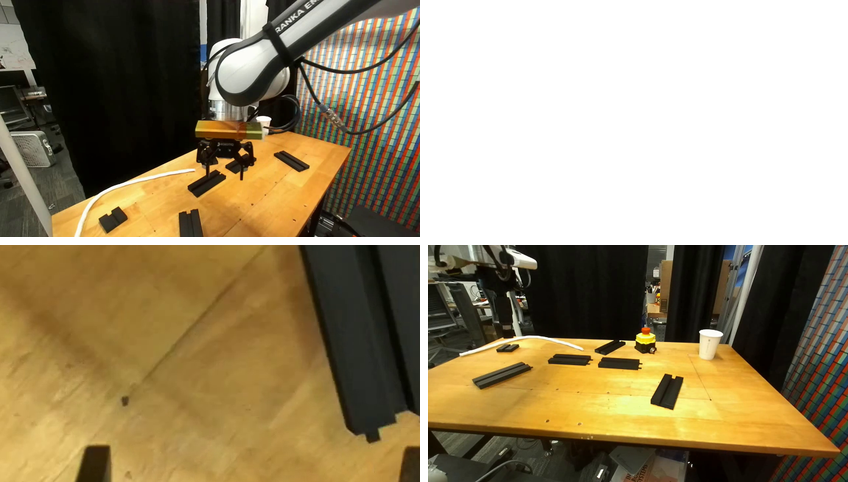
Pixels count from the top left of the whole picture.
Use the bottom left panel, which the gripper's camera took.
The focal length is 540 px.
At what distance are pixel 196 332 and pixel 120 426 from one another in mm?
73

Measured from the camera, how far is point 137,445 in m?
0.33

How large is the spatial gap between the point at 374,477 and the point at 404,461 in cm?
19.5

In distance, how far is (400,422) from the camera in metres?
0.34

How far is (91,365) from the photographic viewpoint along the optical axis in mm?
318

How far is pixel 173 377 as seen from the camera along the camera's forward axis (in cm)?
32.5

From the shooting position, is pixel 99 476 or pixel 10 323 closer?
pixel 99 476

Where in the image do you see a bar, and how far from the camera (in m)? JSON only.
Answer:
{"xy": [370, 290], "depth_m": 0.324}

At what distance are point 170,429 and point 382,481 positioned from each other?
138 mm

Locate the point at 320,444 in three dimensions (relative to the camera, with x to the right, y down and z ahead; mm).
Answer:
(67, 51, 342)

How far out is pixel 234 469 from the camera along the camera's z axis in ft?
1.11

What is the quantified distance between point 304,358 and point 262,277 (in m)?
0.06

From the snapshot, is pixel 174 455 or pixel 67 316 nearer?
pixel 67 316

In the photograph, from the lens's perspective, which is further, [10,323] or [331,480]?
[331,480]

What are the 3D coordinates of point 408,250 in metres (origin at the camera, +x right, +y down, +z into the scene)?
(0.109, -0.063, 0.319)

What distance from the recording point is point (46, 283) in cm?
30.7

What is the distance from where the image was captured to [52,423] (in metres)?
0.32

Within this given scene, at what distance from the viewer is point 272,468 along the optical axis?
0.34 meters
